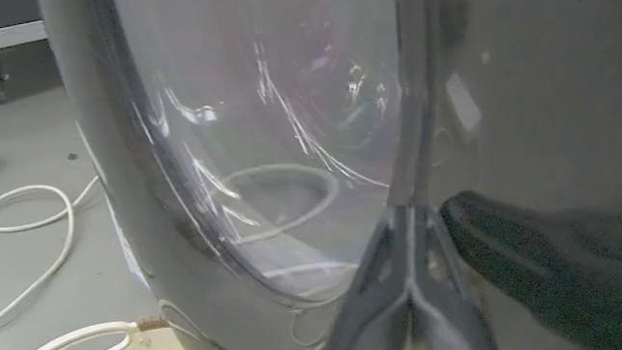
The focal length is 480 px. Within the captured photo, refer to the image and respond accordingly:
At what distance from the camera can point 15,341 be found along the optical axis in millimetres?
646

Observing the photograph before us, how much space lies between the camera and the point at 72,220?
811 millimetres

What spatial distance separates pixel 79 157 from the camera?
98.4 centimetres

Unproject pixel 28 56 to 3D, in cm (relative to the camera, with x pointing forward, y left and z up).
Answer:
(126.0, 66.7, 28.2)

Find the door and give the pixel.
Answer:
(557, 90)

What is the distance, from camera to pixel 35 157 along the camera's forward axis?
0.982m

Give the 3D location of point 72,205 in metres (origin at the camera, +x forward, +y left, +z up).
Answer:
(0.838, 0.381, -0.051)

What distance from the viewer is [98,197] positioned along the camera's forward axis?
0.880 m

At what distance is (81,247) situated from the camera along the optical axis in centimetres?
78.2

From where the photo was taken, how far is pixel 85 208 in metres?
0.859

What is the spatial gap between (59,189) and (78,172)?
8.3 centimetres

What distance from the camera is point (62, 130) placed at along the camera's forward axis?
1.059m
